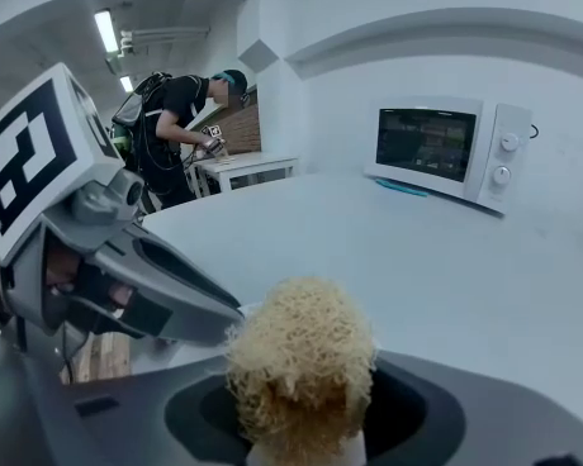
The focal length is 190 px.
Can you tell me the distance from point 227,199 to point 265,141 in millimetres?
1330

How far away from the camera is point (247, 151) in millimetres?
2255

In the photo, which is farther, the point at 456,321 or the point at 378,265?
the point at 378,265

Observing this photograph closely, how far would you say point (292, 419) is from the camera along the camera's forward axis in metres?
0.06

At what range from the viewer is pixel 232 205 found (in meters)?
0.43

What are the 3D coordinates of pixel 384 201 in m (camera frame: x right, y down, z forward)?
(0.202, -0.071, 0.391)

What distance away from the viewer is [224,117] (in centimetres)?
252.4

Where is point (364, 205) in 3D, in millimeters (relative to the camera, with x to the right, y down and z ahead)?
(148, -58, 375)

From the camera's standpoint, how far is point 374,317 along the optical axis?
14.2cm

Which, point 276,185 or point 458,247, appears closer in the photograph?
point 458,247

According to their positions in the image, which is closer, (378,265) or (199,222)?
(378,265)

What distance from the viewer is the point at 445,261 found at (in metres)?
0.19

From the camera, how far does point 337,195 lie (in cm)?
44.6

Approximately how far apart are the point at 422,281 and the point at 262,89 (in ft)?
5.90

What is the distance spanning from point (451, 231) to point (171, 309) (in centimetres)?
37.4

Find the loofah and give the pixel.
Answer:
(299, 356)

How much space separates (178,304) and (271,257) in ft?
0.48

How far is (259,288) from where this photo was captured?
0.19 metres
